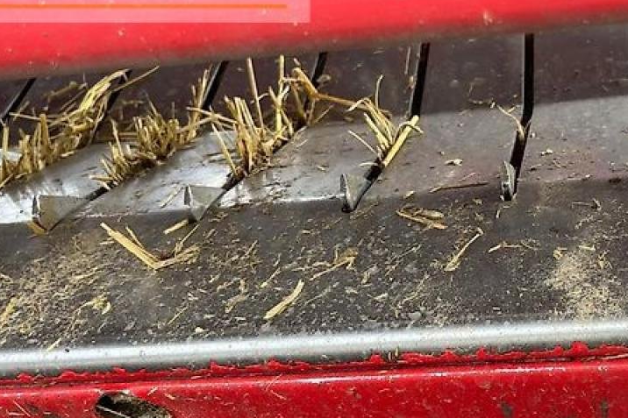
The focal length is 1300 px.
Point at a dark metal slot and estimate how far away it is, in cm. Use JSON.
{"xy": [377, 166], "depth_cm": 62.3}
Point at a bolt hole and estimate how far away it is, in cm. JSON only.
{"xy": [132, 414], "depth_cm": 53.7}
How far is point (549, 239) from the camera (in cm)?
55.1
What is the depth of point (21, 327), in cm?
54.6
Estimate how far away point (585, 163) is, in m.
0.600
